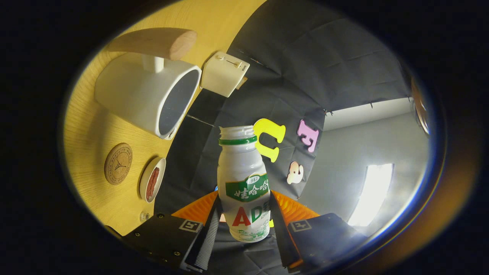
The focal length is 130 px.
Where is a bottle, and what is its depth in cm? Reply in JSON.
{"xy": [243, 189], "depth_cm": 10.3}
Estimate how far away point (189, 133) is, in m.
0.74
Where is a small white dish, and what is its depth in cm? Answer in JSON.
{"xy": [153, 165], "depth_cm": 28.7}
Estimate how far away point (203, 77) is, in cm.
46.3
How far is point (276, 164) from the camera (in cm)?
104.1
